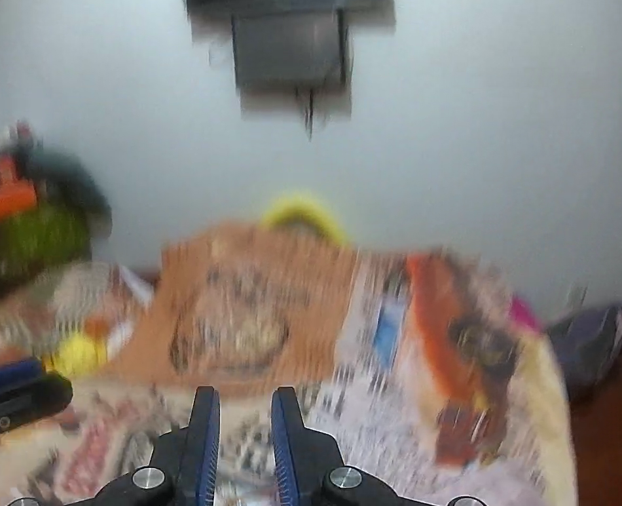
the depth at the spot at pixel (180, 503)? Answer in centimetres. 6.2 cm
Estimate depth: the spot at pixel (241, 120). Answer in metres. 1.486 m
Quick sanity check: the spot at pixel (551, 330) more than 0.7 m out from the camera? yes
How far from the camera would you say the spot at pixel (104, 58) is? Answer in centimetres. 146.0 cm
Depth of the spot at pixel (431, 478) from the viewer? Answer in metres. 0.352 m
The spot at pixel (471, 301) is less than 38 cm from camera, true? no
